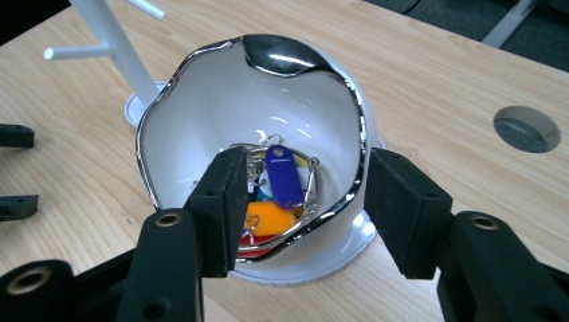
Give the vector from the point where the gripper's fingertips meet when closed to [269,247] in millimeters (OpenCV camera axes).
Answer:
(-16, 34, 24)

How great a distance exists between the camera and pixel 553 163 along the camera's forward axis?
0.228 meters

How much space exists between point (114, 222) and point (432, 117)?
285 mm

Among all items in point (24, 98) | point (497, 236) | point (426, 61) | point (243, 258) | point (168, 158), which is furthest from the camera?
point (24, 98)

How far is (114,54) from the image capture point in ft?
0.710

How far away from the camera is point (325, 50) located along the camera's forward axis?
0.314 meters

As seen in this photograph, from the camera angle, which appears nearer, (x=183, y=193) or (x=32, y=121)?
(x=183, y=193)

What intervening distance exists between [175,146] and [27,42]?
344 millimetres

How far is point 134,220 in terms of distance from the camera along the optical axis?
0.234m

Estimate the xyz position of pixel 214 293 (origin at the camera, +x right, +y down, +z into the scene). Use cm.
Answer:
(-4.8, 9.2, 20.1)

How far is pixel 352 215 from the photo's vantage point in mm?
145

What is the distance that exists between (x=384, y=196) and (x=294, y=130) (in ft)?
0.407

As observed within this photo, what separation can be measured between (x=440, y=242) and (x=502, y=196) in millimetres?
191

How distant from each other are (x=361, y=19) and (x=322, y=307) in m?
0.304

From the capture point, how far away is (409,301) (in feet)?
0.619

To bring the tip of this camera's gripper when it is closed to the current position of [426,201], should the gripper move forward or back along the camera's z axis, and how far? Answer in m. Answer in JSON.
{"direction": "back", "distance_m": 0.041}

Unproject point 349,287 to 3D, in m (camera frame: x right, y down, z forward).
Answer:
(0.044, 0.086, 0.196)

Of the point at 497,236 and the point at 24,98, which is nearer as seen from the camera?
the point at 497,236

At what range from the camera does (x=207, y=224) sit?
0.075 m

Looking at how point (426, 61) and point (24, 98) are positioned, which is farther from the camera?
point (24, 98)

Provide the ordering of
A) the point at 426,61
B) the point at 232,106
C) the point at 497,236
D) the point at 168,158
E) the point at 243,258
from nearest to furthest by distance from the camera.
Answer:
the point at 497,236, the point at 243,258, the point at 168,158, the point at 232,106, the point at 426,61

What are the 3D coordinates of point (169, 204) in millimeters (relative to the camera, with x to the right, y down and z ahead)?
(-66, 26, 169)

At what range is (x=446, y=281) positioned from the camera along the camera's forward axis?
2.75 inches

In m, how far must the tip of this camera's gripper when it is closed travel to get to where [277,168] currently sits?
0.085

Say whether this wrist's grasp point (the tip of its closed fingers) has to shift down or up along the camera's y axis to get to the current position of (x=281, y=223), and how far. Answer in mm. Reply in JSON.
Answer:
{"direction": "down", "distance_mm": 31}

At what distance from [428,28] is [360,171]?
0.268 metres

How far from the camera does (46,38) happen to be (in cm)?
37.1
